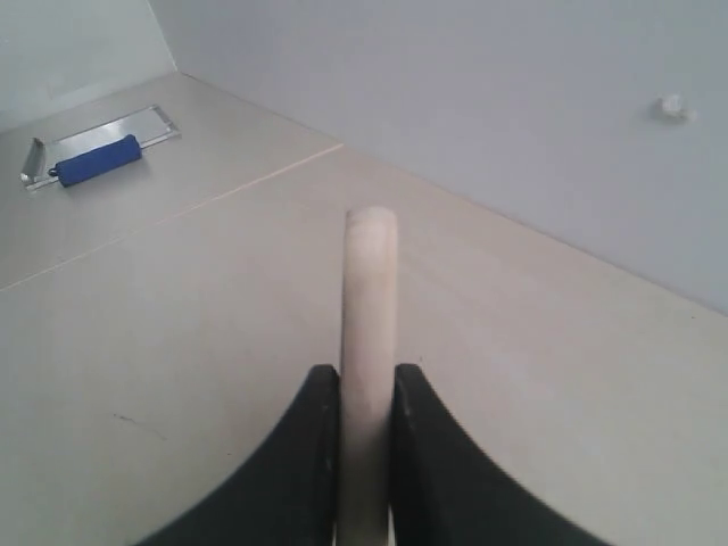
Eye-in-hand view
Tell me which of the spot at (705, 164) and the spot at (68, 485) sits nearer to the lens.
spot at (705, 164)

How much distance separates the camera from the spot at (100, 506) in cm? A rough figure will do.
35

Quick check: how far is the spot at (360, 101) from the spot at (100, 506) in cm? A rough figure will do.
53

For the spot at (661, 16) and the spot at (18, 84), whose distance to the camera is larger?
spot at (18, 84)

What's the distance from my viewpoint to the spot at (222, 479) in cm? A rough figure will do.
34

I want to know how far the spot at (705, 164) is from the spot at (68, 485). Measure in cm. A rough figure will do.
44

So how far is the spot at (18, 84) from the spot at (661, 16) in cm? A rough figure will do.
196

